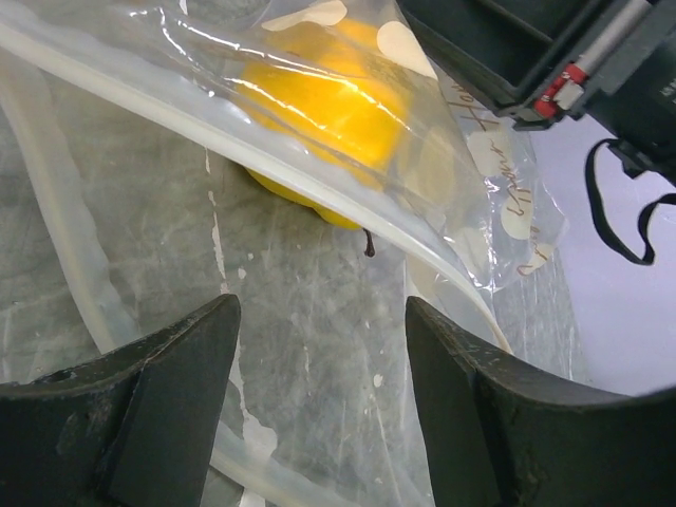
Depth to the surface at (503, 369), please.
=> 8.2 cm
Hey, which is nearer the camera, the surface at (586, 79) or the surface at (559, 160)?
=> the surface at (586, 79)
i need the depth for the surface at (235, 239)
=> 16.3 cm
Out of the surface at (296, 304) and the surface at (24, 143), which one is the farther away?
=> the surface at (296, 304)
